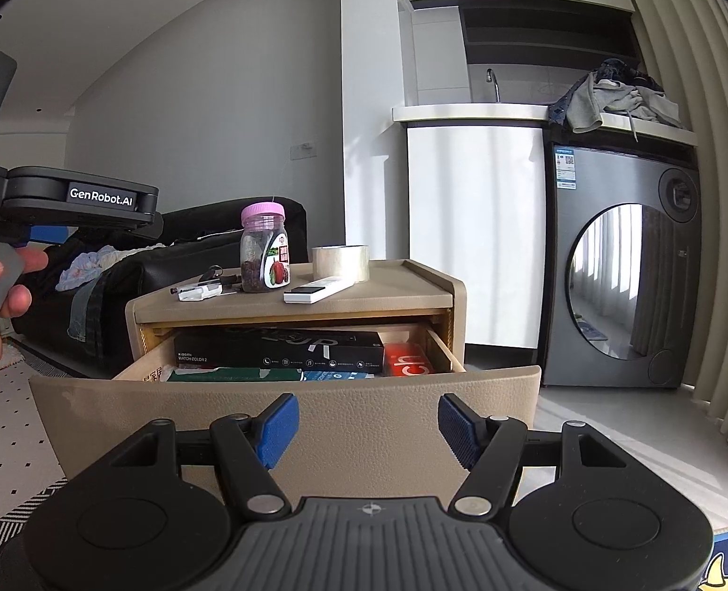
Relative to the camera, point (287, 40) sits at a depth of 68 in.
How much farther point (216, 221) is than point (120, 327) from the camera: 29 in.
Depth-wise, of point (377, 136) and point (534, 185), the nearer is point (534, 185).
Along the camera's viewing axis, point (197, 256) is 42 in out.
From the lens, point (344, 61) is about 47 in away.
